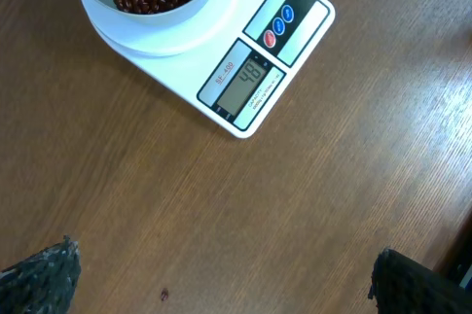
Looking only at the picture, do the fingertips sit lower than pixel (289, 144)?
Yes.
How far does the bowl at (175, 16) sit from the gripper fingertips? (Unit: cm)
Estimated at 20.9 cm.
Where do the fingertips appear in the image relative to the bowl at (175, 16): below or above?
In the image, the fingertips are below the bowl at (175, 16).
